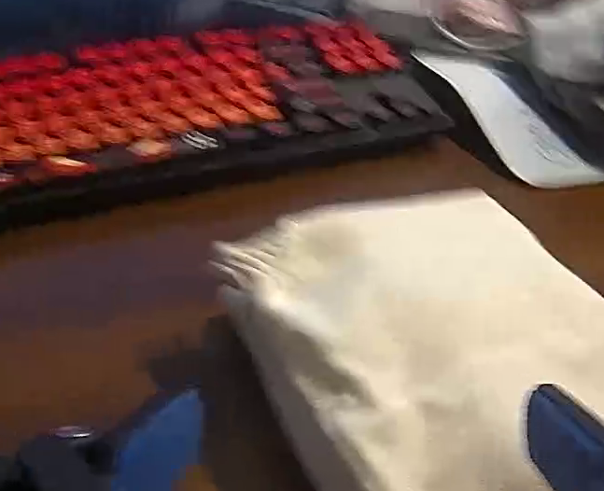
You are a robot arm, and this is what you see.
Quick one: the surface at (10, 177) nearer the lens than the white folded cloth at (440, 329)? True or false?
False.
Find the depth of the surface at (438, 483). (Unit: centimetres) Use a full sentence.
The surface at (438, 483) has a depth from the camera of 20.0 centimetres.
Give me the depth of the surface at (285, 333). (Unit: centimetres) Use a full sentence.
The distance between the lens and the surface at (285, 333) is 24.4 centimetres.
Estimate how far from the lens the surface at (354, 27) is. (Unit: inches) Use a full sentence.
The surface at (354, 27) appears at a camera distance of 20.0 inches.
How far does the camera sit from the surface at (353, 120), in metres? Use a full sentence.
The camera sees the surface at (353, 120) at a depth of 0.433 metres.
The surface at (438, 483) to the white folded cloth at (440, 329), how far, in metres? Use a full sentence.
The straight-line distance between the surface at (438, 483) and the white folded cloth at (440, 329) is 0.065 metres.
